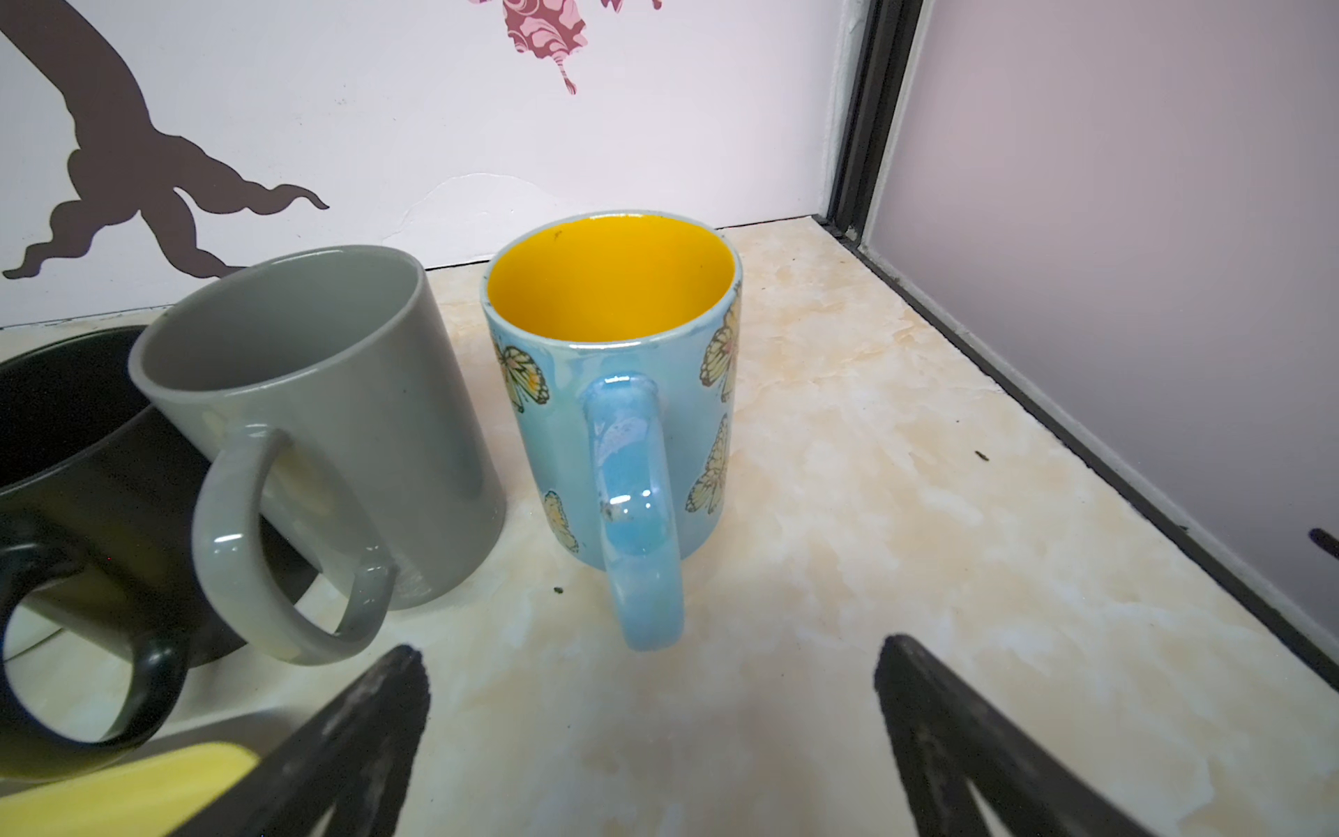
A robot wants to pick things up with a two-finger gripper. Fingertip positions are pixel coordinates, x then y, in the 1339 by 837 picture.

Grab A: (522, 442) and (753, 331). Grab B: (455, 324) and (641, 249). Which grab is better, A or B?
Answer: A

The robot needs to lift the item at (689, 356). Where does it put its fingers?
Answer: [[515, 432], [747, 326]]

